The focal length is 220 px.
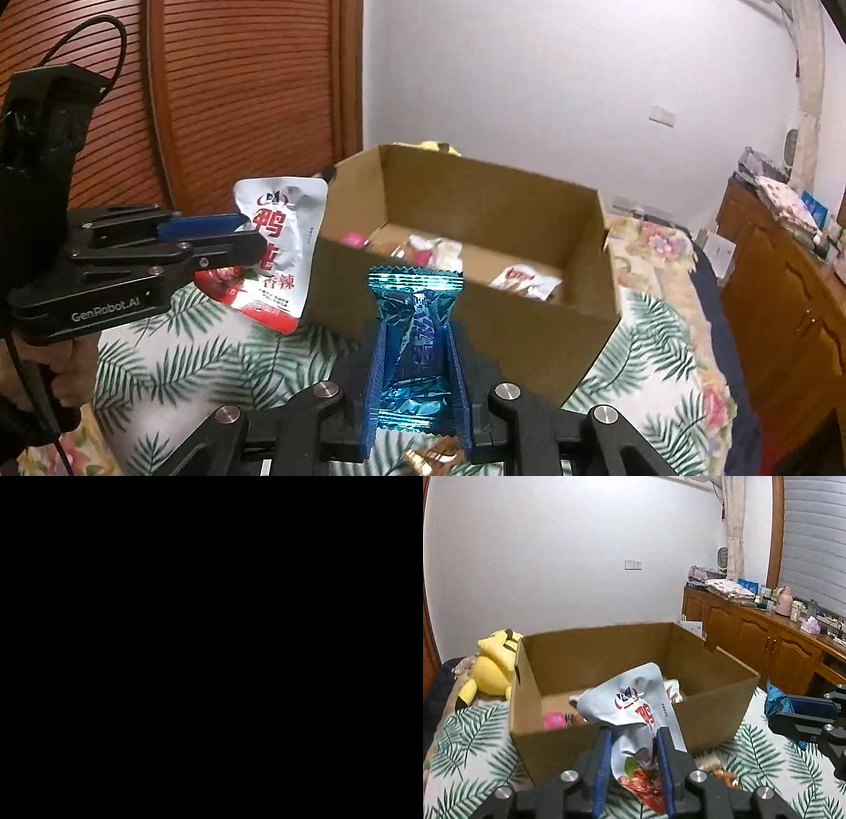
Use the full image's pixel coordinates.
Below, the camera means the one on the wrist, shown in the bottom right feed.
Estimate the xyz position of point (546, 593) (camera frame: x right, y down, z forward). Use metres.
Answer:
(-0.775, -0.498, 1.824)

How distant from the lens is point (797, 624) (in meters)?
1.296

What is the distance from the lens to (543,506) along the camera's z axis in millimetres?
1496

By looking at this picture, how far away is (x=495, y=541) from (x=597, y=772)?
204.0 cm

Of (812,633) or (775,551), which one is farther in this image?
(775,551)

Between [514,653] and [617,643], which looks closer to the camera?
[617,643]

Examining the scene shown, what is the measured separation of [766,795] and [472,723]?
0.431m

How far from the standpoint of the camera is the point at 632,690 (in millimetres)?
134

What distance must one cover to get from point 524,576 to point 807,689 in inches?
91.10

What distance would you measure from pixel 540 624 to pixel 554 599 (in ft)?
0.858

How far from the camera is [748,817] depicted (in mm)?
55

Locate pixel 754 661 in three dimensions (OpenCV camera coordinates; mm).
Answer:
(925, 87, 1534)

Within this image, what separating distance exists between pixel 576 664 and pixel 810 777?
47.0cm

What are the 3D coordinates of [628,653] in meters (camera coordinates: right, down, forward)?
(-0.012, 0.011, 0.445)

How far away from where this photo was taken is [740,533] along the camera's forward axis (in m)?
1.820

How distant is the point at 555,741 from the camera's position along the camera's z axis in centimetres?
17.0

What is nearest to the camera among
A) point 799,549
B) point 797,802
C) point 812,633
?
point 797,802

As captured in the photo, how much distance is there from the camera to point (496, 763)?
24.0 centimetres

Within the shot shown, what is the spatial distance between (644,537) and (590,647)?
189.3cm

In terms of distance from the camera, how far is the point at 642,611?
227.9 cm

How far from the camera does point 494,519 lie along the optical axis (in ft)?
4.459

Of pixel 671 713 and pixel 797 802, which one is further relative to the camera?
pixel 797 802

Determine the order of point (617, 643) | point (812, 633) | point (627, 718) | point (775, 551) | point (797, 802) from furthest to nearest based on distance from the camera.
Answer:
point (775, 551), point (812, 633), point (617, 643), point (797, 802), point (627, 718)
